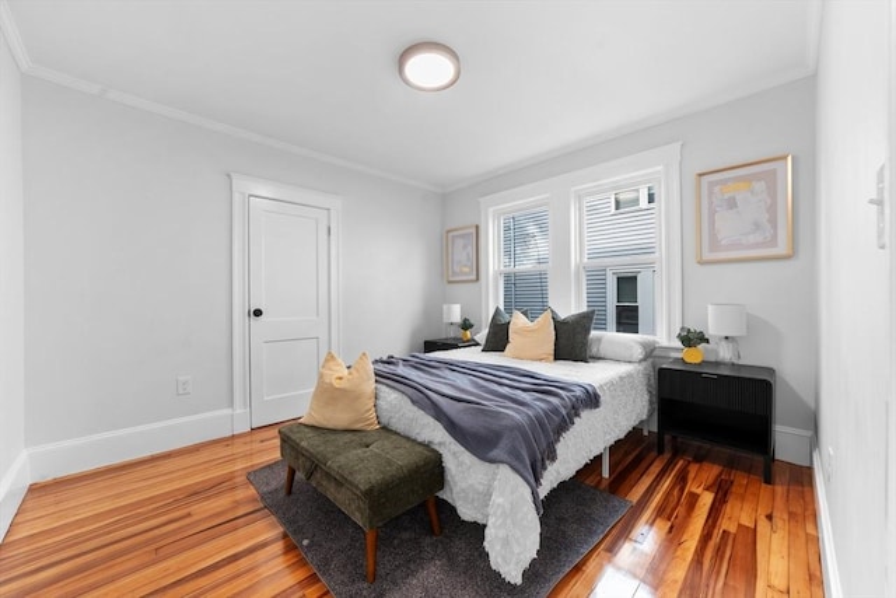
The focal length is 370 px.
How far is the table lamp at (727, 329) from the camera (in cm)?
241.8
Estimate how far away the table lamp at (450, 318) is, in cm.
427.7
